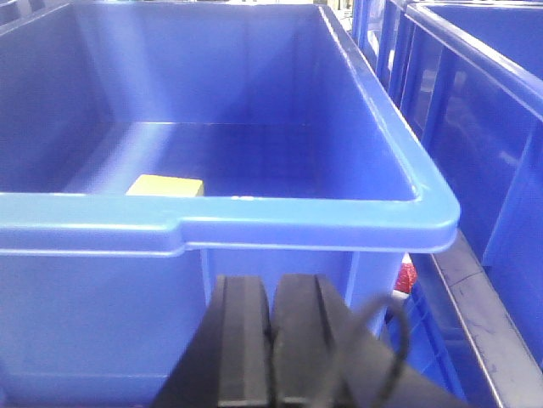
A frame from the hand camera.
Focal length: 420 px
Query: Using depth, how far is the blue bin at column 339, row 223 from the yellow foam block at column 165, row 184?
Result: They're about 24.6 centimetres apart.
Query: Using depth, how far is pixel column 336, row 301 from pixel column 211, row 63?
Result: They're about 53.5 centimetres apart.
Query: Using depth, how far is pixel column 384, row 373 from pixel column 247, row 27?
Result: They're about 54.8 centimetres apart.
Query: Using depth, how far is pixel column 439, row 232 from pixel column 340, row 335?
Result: They're about 10.9 centimetres apart.
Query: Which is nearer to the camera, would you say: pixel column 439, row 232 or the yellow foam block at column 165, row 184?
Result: That would be pixel column 439, row 232.
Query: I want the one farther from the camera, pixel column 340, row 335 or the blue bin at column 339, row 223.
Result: The blue bin at column 339, row 223 is deeper.
